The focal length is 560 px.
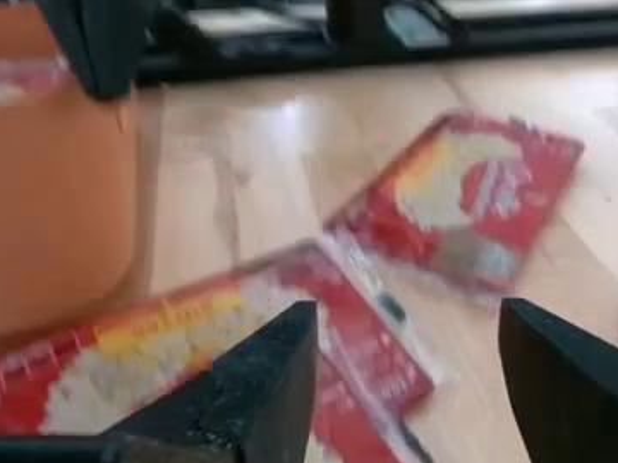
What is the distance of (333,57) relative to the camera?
0.479m

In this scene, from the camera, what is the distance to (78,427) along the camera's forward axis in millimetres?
209

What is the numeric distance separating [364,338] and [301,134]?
20.3cm

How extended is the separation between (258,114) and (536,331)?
36.8cm

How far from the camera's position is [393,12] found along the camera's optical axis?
19.98 inches

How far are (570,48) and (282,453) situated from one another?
542mm

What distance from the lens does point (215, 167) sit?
0.372 metres

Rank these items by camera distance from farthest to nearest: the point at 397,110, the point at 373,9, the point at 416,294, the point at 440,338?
the point at 373,9
the point at 397,110
the point at 416,294
the point at 440,338

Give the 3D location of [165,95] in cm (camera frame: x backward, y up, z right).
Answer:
(-46.2, 11.2, -11.6)

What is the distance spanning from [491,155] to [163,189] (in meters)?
0.207

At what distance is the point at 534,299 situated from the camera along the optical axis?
0.870 feet

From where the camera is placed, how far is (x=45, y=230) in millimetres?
223

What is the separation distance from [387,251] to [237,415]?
0.232 m

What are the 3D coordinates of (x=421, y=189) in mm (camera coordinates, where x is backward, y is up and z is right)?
(-322, 25, 67)

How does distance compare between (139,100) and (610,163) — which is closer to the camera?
(610,163)

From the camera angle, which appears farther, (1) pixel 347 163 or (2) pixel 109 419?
(1) pixel 347 163

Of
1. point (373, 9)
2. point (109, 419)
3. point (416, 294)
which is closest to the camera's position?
point (109, 419)

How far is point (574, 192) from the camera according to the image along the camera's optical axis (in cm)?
33.3

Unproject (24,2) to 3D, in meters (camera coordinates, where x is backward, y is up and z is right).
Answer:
(-0.393, 0.158, -0.194)

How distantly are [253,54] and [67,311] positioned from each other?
0.287 m

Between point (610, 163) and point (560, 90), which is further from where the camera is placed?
point (560, 90)

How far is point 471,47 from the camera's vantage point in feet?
1.608

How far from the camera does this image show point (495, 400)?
0.222 metres
